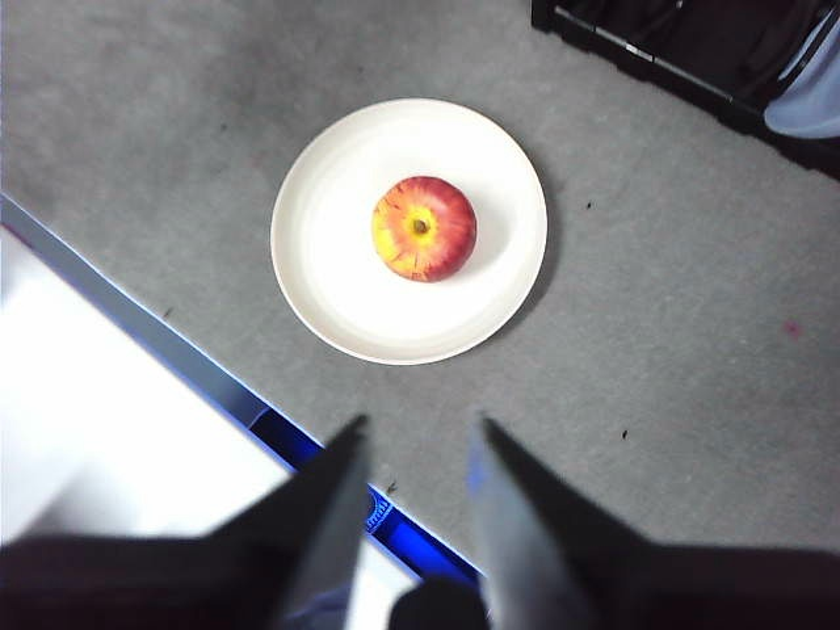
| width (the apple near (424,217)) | 7 centimeters |
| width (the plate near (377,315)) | 20 centimeters |
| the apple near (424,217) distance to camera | 38 centimeters |
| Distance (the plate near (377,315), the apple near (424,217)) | 9 centimeters |
